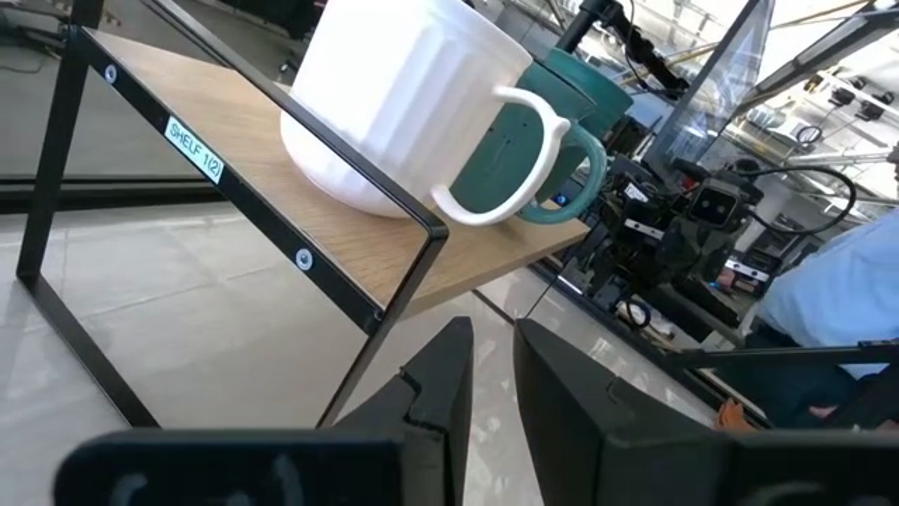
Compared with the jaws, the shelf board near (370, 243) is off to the left.
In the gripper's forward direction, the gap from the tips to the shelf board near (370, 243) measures 8.6 centimeters.
